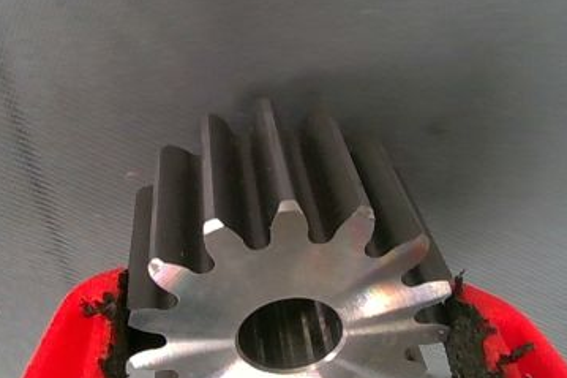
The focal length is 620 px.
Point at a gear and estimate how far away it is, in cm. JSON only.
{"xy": [278, 252], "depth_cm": 8.0}
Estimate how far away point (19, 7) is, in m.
0.10
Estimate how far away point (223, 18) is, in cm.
10.6
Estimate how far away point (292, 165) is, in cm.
9.1
